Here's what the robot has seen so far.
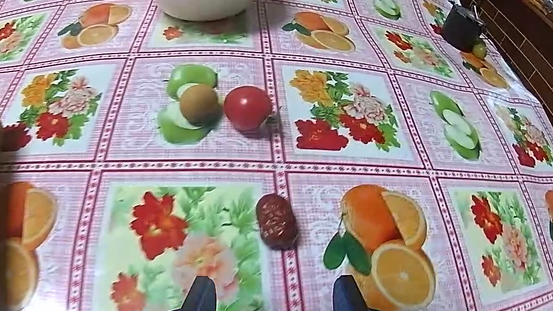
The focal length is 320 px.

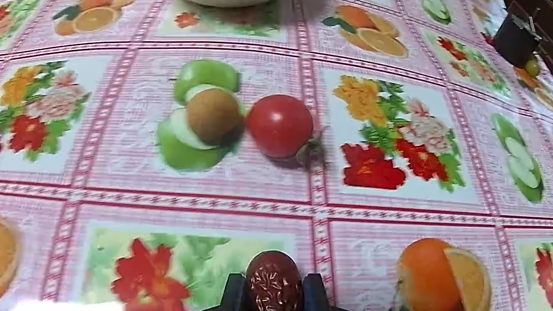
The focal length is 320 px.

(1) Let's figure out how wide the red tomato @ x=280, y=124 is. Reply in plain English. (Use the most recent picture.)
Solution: I'd put it at 0.03 m.
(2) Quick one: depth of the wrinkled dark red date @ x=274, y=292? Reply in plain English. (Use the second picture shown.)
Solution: That's 0.11 m.
